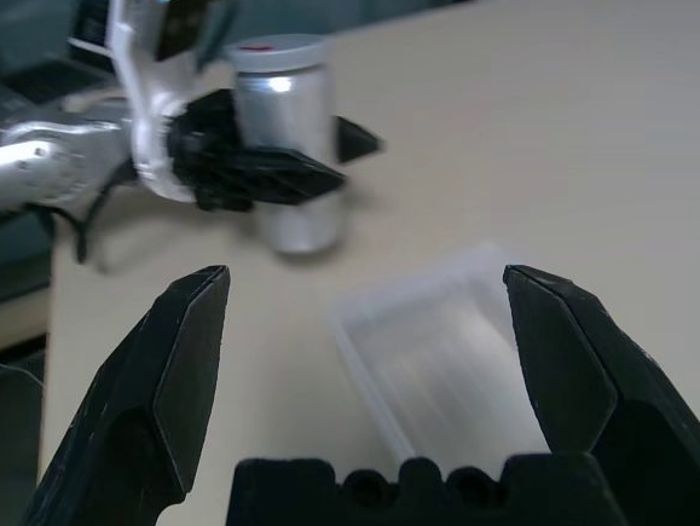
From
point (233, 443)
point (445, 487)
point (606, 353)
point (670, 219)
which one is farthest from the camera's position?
point (670, 219)

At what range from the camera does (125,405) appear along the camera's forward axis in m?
0.075

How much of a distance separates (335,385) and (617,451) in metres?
0.192

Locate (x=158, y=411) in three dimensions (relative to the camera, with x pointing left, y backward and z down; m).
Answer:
(0.032, -0.078, 0.025)

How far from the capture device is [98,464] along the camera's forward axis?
2.61 inches

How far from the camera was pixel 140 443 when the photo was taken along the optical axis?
0.256 ft

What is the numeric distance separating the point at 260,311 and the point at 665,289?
248 millimetres

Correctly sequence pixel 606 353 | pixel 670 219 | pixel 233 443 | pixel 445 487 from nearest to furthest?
1. pixel 445 487
2. pixel 606 353
3. pixel 233 443
4. pixel 670 219

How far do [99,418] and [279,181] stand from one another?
0.668 ft

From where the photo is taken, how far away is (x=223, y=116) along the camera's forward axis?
0.277 meters

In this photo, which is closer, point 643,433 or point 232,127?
point 643,433

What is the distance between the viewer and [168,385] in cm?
8.3

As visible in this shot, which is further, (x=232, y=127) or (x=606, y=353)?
(x=232, y=127)

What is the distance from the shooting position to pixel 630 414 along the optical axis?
78 millimetres

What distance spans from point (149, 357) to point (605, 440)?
8.1 centimetres

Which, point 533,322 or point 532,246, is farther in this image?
point 532,246

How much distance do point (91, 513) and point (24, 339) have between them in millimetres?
1475

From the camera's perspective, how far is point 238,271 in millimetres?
332

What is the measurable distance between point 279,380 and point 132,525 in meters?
0.197

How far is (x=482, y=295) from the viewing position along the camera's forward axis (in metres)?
0.292

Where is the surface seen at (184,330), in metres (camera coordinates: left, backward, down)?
(0.033, -0.093, 0.013)

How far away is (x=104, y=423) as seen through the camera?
7.2 centimetres

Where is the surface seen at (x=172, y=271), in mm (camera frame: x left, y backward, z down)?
(128, -336, 6)
